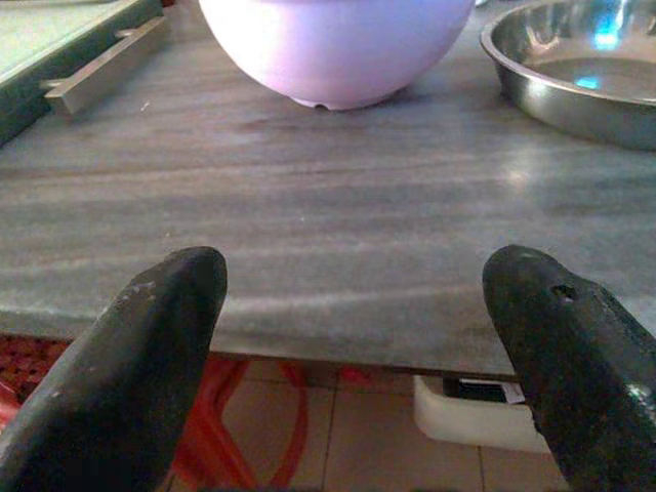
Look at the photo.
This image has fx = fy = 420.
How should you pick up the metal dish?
Grip its rim and keep it level.

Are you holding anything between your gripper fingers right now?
No, they're empty.

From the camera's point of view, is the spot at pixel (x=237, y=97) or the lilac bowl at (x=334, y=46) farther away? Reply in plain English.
Probably the spot at pixel (x=237, y=97).

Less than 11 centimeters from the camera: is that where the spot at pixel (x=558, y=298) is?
yes

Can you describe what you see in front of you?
I see a grey streaked tabletop with a rounded pale container and a shiny metal dish on it, my two dark gripper fingers in front, and a tiled floor with a red plastic item below.

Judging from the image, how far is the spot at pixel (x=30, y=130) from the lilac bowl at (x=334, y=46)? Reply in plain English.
About 17.7 centimeters apart.

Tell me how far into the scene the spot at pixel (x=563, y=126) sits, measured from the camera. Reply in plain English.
Close to 17.6 centimeters.

